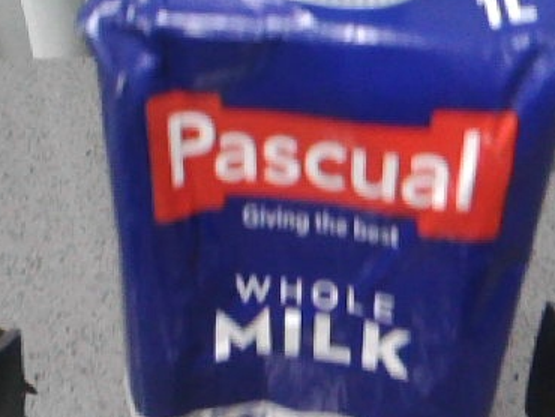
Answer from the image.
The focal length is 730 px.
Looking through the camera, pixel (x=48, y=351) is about 31.1 cm away.
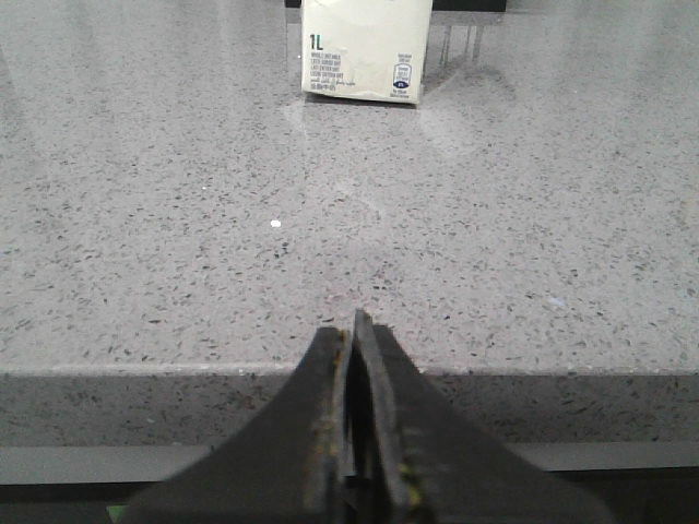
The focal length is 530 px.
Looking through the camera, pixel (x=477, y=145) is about 29.8 cm away.
